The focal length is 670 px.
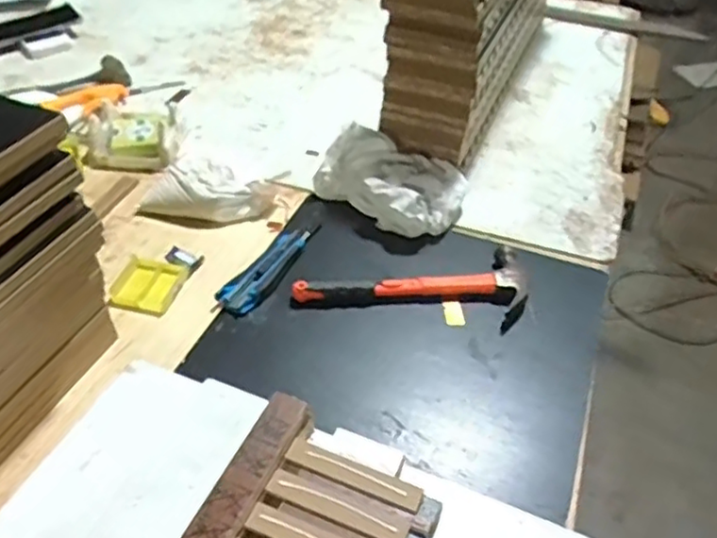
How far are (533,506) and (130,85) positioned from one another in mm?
823

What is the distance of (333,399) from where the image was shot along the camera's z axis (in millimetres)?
612

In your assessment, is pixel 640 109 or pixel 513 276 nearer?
pixel 513 276

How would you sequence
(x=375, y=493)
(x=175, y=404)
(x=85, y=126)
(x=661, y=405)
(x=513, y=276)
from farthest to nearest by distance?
(x=661, y=405)
(x=85, y=126)
(x=513, y=276)
(x=175, y=404)
(x=375, y=493)

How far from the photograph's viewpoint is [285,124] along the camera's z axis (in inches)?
37.76

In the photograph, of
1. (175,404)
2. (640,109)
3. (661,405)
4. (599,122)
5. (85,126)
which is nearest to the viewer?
(175,404)

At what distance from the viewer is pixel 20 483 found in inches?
21.51

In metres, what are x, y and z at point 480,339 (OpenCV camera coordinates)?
(0.125, 0.072, 0.690)

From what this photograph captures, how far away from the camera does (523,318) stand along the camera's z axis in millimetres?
701

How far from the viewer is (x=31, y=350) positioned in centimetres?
57.6

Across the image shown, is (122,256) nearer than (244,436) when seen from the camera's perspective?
No

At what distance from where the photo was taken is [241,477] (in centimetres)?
51.3

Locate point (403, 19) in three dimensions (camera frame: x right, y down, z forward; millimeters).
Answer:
(49, -275, 741)

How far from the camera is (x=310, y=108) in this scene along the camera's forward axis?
97.8 centimetres

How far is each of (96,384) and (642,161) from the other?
2.036m

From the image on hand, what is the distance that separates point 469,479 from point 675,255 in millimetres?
1792

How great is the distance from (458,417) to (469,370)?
0.060 meters

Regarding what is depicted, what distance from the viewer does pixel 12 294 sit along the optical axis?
550 mm

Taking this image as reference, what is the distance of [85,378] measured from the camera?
0.635m

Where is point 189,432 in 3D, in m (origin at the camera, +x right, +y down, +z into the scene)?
(-0.141, 0.137, 0.562)

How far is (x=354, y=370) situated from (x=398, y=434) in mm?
74

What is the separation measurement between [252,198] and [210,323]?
182 mm

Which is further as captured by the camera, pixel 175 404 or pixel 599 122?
pixel 599 122
